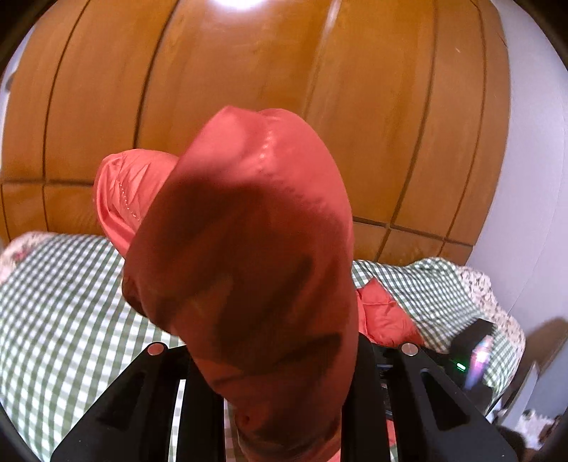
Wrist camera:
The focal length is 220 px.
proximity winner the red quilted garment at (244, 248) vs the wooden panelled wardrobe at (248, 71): red quilted garment
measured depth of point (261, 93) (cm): 42.4
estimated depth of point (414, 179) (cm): 60.9
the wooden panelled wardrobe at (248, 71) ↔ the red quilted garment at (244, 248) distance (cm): 52.0
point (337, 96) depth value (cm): 45.5
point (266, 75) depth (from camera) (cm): 40.4
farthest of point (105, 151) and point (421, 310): point (421, 310)
